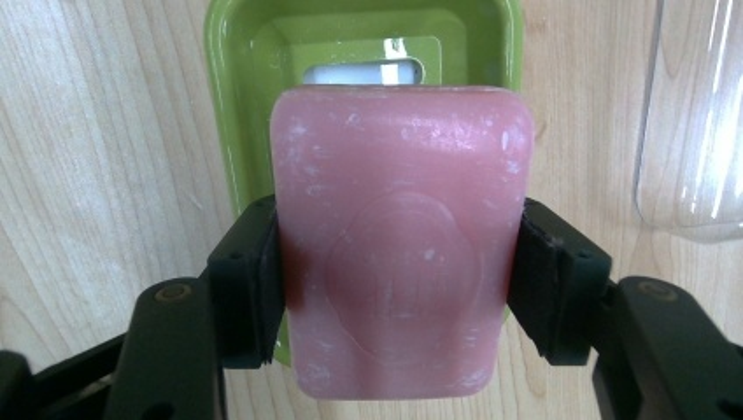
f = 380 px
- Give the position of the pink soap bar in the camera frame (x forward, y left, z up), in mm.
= [64, -5, 8]
